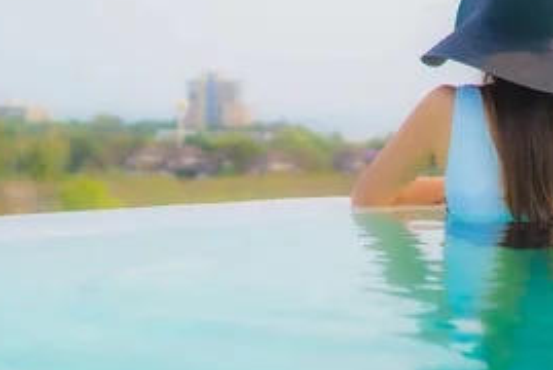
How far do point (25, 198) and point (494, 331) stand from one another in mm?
53418

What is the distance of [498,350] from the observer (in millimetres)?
1656

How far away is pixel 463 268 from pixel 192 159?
46.7m

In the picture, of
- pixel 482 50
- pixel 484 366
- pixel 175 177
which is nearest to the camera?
pixel 484 366

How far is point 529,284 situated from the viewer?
211 cm

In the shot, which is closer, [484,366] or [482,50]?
[484,366]

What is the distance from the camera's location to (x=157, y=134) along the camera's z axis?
5007 centimetres

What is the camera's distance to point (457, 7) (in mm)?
2799

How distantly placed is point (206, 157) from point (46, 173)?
10.0 metres

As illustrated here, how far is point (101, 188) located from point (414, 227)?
49725 millimetres

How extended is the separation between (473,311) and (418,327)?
0.16 metres

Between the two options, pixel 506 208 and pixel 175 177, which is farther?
pixel 175 177

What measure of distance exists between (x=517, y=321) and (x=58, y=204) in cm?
5070

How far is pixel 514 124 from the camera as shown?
2.44 metres

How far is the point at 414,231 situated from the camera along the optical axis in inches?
115

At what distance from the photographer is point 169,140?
49.7 meters

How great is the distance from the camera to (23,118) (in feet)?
179

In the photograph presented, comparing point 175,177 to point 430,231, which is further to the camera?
point 175,177

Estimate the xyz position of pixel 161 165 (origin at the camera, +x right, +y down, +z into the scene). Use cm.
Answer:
(-543, -93, 4975)

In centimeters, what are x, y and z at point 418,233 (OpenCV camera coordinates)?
(38, 13, 287)

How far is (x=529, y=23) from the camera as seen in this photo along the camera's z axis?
8.05 feet

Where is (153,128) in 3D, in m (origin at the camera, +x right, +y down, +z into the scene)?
(-5.93, -2.72, 50.59)

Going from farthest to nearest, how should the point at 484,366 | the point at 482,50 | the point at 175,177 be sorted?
the point at 175,177, the point at 482,50, the point at 484,366
